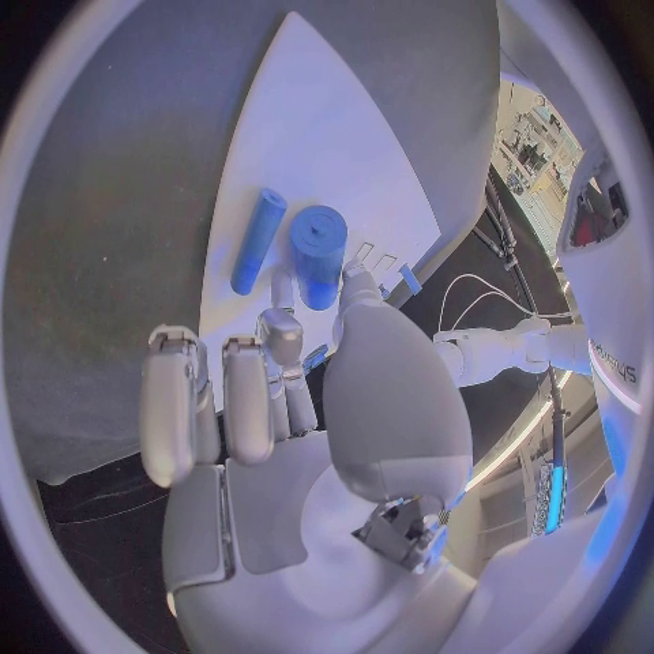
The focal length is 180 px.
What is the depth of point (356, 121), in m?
0.071
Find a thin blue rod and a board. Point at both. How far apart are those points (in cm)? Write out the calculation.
Thin blue rod: pixel (258, 240), depth ≈ 8.1 cm
Board: pixel (341, 123), depth ≈ 6.9 cm
Difference in the image plane ≈ 6.1 cm
Depth difference = 8.1 - 6.9 = 1.2 cm
Total distance = sqrt(difference in the image plane^2 + depth difference^2) = sqrt(6.1^2 + 1.2^2) = 6.2 cm
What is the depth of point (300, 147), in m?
0.069
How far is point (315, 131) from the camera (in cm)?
6.7
